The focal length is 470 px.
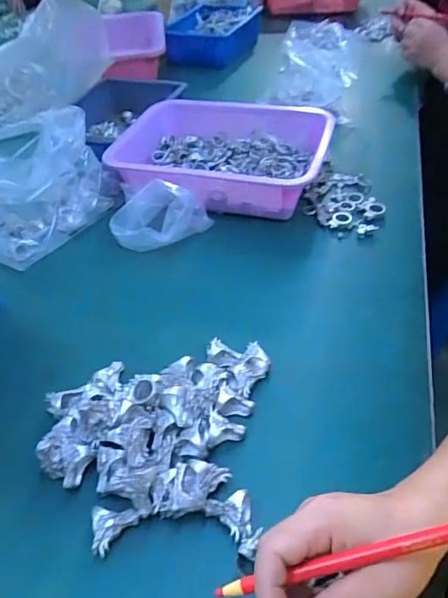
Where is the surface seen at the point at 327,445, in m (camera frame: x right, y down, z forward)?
(0.095, 0.135, 0.433)

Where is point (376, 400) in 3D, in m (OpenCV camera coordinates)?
(0.147, 0.098, 0.455)

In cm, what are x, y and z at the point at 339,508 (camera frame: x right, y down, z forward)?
(6.8, 12.3, 27.8)

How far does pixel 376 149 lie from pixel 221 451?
553 mm

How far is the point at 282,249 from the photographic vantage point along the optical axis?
2.038ft

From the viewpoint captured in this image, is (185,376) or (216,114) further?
(216,114)

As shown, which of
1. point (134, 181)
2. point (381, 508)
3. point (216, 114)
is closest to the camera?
point (381, 508)

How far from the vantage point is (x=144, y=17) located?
3.191 ft

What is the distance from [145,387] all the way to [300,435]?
0.152 meters

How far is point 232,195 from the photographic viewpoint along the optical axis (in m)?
0.616

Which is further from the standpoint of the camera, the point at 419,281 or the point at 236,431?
the point at 419,281

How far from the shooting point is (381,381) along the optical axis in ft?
1.536

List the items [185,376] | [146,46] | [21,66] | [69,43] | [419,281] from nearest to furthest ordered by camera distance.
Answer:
[185,376] < [419,281] < [69,43] < [21,66] < [146,46]

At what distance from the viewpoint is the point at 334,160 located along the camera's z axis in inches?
28.12

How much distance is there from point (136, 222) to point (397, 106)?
0.489 metres

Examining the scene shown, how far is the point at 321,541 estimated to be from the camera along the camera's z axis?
0.267 meters

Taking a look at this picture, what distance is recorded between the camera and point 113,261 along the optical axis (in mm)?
616

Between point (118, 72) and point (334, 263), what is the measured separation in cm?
60.5

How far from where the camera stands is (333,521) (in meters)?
0.271

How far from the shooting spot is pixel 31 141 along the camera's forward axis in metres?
0.711

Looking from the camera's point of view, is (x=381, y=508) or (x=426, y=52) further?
(x=426, y=52)

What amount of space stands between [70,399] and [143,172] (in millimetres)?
311

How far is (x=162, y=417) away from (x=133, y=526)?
9.2cm
